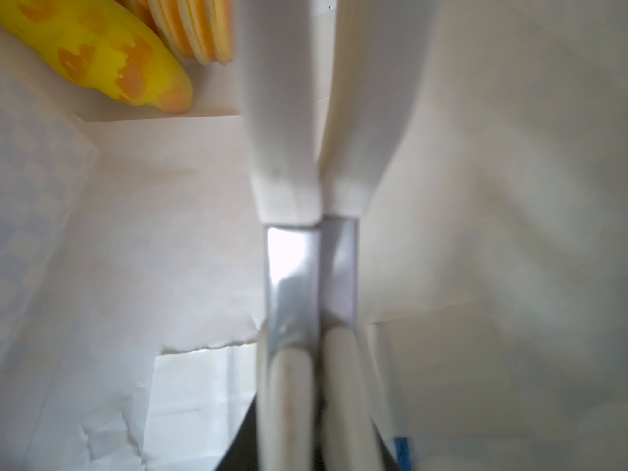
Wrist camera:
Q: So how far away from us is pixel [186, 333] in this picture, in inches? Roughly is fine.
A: 6 in
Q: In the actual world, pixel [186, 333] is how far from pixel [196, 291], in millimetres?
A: 24 mm
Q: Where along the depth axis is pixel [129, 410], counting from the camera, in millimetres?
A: 141 mm
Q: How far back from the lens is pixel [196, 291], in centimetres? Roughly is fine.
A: 17 cm
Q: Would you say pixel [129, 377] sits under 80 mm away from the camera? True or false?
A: false
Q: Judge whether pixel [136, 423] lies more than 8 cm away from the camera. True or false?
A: true
